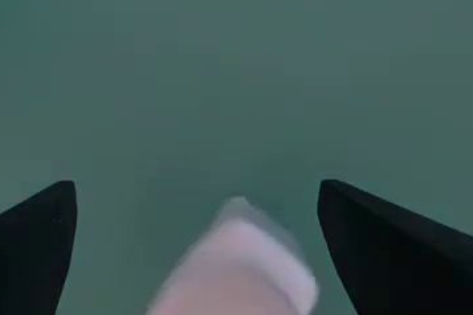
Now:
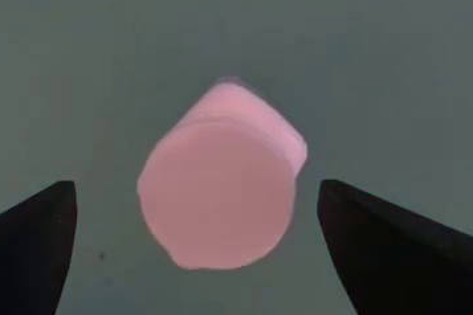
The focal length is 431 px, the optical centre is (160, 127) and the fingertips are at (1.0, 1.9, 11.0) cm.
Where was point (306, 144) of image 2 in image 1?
[317, 281]
